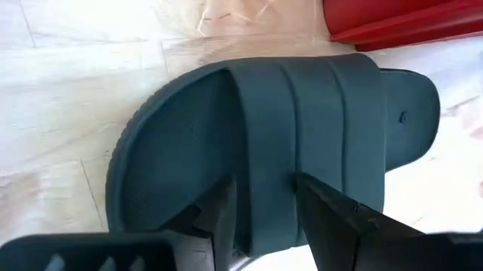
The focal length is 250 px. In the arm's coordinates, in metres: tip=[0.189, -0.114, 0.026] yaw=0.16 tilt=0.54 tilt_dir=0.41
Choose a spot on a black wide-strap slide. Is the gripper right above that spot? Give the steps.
Black wide-strap slide: pixel (257, 120)
Spot straight below the gripper: (264, 179)
Gap right in the image ≈ -0.001 m
Gap up in the image ≈ 0.026 m
Image right, in the arm's axes = (cos(yaw), sin(yaw)) = (cos(0.16), sin(0.16)) = (0.987, 0.159)
Image up, in the arm's axes = (-sin(yaw), cos(yaw)) = (-0.159, 0.987)
Move = gap right · image right + gap up · image up = -0.001 · (0.987, 0.159) + 0.026 · (-0.159, 0.987) = (-0.005, 0.026) m
Target = tip + move = (0.189, -0.114) + (-0.005, 0.026) = (0.184, -0.088) m
Length of the move = √((-0.005)² + 0.026²) = 0.026 m
Lined up (within 0.02 m)? 0.026 ≥ 0.02, so no
